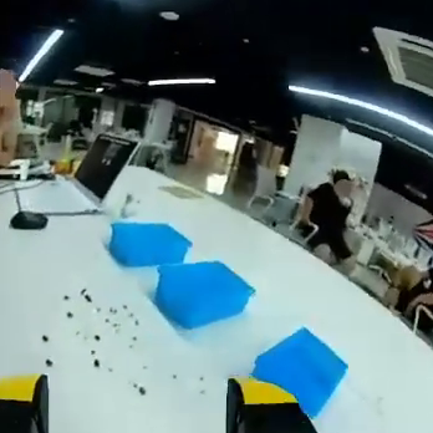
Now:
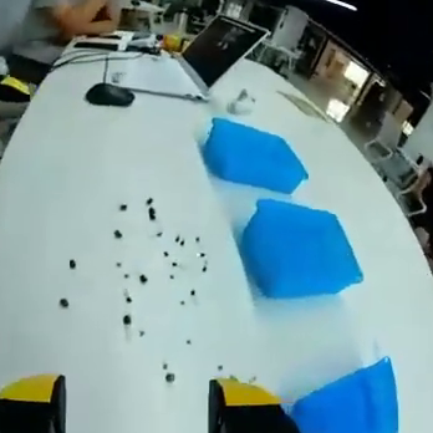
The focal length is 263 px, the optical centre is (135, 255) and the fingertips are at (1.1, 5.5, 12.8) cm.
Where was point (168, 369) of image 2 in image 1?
[139, 386]
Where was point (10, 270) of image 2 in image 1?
out of view
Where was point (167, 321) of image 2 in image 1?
[124, 359]
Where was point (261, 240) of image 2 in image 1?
[170, 295]
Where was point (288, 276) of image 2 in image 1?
[198, 311]
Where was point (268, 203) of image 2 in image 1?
[167, 268]
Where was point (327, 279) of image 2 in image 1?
[229, 303]
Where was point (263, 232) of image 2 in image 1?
[169, 289]
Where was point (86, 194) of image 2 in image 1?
[36, 294]
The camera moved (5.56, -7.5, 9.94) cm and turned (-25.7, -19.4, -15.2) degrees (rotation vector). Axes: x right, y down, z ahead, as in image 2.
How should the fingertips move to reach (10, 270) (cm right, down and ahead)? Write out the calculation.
Same point in image 1: out of view, so can't triangulate
Estimated depth ~ 25.2 cm
Right of the camera ~ -13.1 cm
Down from the camera ~ 1.6 cm
From the fingertips = (right, down, depth) - fingertips = (-13.1, 1.6, 25.2) - (1.1, 5.5, 12.8) = (-14.2, -3.9, 12.4) cm
Between the fingers? no
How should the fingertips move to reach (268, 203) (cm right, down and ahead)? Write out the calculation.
Same point in image 1: (167, 268)
Lens distortion: too large to triangulate
Estimated depth ~ 29.8 cm
Right of the camera ~ 16.7 cm
Down from the camera ~ -6.6 cm
From the fingertips = (right, down, depth) - fingertips = (16.7, -6.6, 29.8) - (1.1, 5.5, 12.8) = (15.6, -12.1, 17.0) cm
Between the fingers? no
